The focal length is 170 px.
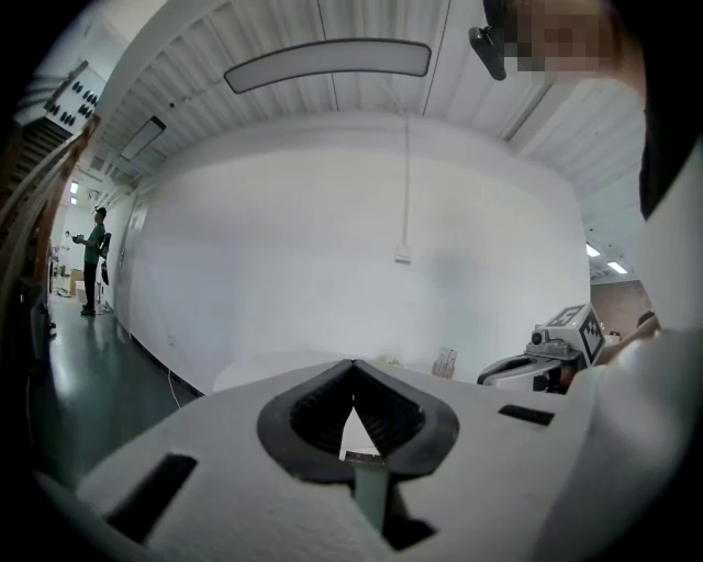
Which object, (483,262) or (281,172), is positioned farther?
(281,172)

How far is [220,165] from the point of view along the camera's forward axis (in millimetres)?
1108

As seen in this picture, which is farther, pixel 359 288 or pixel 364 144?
pixel 364 144

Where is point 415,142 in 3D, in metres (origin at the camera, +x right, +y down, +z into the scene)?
(0.467, -1.022, 0.969)

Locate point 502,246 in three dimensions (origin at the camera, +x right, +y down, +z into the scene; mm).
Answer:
(972, -220, 846)

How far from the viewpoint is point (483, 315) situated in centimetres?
81.7

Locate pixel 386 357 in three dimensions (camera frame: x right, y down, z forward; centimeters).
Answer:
(15.5, 35.7, 71.6)

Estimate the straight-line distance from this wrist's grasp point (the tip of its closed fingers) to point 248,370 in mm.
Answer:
633

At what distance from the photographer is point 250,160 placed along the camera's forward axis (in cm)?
107.0

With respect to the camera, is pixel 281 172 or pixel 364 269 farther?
pixel 281 172

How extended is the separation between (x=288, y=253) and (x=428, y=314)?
883 mm

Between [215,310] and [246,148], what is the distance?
1395mm

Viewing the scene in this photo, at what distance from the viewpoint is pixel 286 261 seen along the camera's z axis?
3.107ft

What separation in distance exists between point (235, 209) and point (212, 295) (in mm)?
657

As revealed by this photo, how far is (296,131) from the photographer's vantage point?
1065 mm

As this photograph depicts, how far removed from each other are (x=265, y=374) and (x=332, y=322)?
0.44m

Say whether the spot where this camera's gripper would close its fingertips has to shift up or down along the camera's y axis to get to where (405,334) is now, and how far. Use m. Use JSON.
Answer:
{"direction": "down", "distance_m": 0.240}

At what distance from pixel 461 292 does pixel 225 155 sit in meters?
2.24

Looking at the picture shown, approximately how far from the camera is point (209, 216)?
104.9 centimetres

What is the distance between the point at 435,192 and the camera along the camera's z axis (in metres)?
0.92

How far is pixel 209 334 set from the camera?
0.95 meters

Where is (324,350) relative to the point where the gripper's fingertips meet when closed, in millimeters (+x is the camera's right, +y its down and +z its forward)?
(-163, 340, 763)

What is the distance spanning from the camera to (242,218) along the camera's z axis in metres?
1.01

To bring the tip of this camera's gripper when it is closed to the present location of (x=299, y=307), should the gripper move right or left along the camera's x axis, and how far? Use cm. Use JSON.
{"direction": "left", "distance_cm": 31.1}

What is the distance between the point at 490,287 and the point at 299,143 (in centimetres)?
168.7
